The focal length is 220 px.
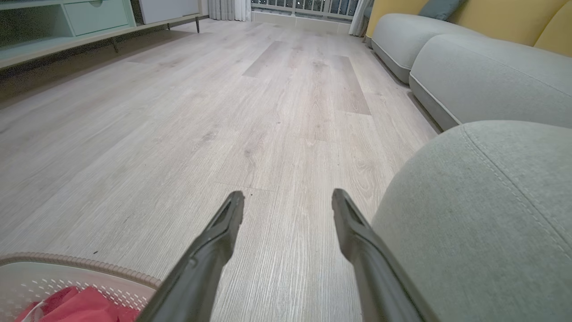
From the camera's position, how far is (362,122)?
103.3 cm

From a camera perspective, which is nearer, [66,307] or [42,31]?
[66,307]

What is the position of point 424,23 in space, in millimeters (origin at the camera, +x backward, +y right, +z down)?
(-1508, 960, -957)

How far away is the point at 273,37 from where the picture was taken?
2.49m

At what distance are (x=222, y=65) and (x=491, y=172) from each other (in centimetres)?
159.6

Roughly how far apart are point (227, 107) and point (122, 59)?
1.00 m

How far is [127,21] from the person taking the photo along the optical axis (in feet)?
4.46

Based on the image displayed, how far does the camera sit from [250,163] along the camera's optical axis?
72.4 centimetres

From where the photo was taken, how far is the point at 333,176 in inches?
27.98

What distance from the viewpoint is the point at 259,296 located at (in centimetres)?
41.9

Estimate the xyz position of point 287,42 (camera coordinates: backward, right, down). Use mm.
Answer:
(-2359, 19, -1265)

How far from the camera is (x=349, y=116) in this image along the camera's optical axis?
1.08m

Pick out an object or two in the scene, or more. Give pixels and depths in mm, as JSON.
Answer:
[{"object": "pale wood floor", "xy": [267, 111], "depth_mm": 1035}]

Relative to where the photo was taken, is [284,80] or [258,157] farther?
[284,80]

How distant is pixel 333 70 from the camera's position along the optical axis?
1667 millimetres

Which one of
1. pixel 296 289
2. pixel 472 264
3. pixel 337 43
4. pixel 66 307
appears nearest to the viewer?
pixel 472 264

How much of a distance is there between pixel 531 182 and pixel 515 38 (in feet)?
5.86

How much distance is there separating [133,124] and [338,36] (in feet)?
9.74
